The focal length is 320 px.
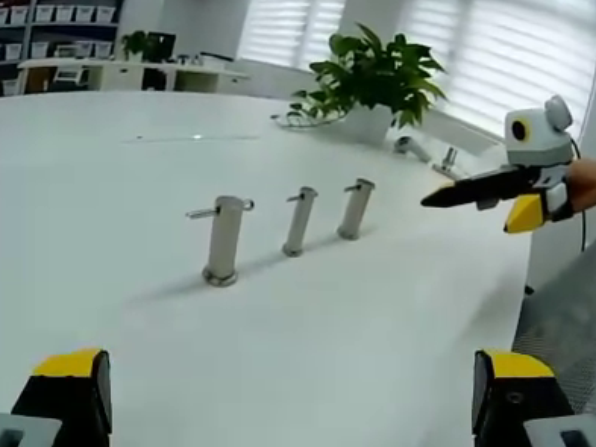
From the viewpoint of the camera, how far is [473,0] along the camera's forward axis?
1.82 metres

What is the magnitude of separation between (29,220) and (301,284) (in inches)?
10.14

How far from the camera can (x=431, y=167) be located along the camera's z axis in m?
0.91

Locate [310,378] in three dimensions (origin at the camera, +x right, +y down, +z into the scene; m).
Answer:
(0.008, 0.093, 0.179)

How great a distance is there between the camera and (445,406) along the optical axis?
0.17 m

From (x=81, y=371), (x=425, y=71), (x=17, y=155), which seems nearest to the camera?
(x=81, y=371)

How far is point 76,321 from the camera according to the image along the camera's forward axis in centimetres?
15.9

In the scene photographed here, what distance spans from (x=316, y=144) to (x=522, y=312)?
56.0 centimetres

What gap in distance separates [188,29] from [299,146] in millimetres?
5041

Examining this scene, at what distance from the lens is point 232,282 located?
0.24 metres

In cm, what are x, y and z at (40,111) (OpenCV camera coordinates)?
(-58.2, -25.1, 52.3)

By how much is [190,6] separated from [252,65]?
199.2 centimetres

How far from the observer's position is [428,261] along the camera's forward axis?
13.87 inches

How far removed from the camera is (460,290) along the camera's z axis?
0.31 m

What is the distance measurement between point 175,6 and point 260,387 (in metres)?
5.50

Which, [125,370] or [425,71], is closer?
[125,370]

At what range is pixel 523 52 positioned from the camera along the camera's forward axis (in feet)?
5.52

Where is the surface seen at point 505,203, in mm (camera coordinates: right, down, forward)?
(599, -53, 789)

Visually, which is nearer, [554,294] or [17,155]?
[554,294]

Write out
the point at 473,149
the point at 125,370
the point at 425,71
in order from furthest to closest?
the point at 473,149 → the point at 425,71 → the point at 125,370

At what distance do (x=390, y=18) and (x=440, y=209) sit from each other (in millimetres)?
2617

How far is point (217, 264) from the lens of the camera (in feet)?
0.74

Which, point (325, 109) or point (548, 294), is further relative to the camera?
point (325, 109)
